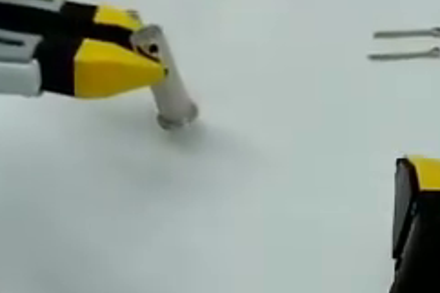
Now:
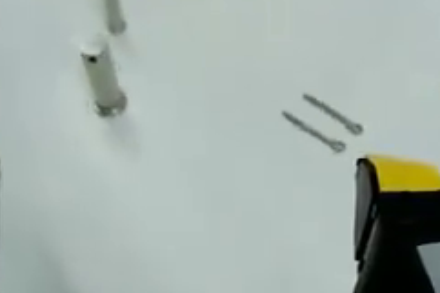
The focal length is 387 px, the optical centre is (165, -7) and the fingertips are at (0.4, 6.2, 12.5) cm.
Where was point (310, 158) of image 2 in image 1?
[408, 78]
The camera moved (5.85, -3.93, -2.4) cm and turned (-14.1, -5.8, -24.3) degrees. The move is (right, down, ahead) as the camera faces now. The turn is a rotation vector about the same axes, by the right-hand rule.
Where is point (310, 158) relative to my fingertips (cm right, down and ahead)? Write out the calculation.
Match in image 1: (408, 78)
Lens distortion: too large to triangulate
Depth ~ 22.5 cm
Right of the camera ~ 9.5 cm
Down from the camera ~ 10.9 cm
Offset = (right, down, depth) - fingertips = (9.5, 10.9, 22.5) - (0.4, 6.2, 12.5) = (9.1, 4.7, 10.0) cm
Would closing now pinch that exact spot? no
